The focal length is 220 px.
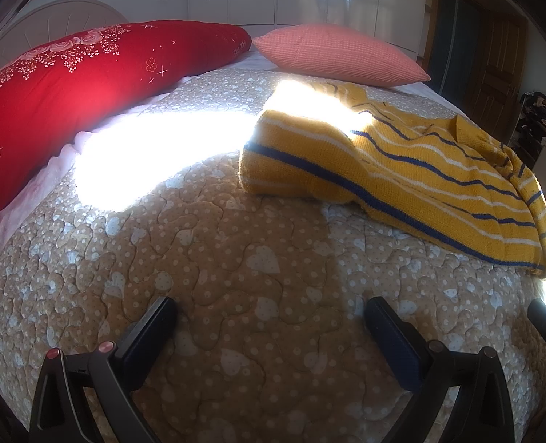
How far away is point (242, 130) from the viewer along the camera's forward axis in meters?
0.23

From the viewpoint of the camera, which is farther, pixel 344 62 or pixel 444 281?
pixel 344 62

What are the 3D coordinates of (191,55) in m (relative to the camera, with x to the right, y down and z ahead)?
(-0.197, -0.412, 0.411)

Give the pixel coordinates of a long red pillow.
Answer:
(73, 84)

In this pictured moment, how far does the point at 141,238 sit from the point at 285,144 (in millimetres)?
109

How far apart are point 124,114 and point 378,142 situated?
1.333 feet

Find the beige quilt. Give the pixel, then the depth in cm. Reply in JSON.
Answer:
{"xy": [237, 244], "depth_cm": 12.9}

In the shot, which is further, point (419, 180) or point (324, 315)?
point (419, 180)

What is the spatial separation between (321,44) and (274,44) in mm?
106

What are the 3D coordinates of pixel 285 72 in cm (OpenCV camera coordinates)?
(3.3, -38.1, 47.8)

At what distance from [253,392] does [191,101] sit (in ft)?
1.27

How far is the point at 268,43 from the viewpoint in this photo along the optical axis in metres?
0.39

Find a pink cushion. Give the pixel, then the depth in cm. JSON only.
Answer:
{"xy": [339, 51], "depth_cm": 38.3}

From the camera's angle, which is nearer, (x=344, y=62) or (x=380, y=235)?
(x=380, y=235)

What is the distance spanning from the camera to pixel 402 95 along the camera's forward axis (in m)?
0.44

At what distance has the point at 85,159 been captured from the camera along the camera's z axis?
20.0 centimetres

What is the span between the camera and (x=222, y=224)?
139mm

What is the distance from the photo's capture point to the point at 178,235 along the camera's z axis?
0.433ft

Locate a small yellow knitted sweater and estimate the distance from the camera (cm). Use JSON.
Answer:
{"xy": [411, 171], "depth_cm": 15.6}

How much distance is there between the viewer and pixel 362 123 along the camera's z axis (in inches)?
6.76

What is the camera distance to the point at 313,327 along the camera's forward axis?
97 millimetres
